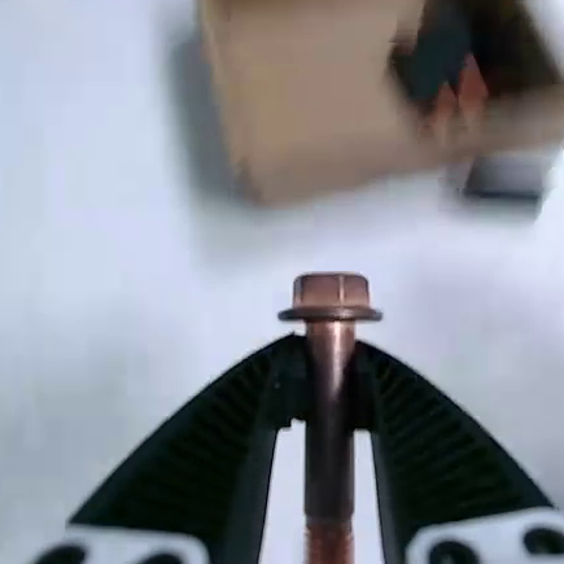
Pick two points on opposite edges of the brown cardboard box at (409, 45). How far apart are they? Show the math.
Physical size ≈ 17.8 cm
Endpoints: (216, 86), (534, 19)
Size in the image = √((534 − 216)² + (86 − 19)²) = 325 px
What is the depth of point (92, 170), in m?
0.322
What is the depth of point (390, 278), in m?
0.287
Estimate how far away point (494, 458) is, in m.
0.095
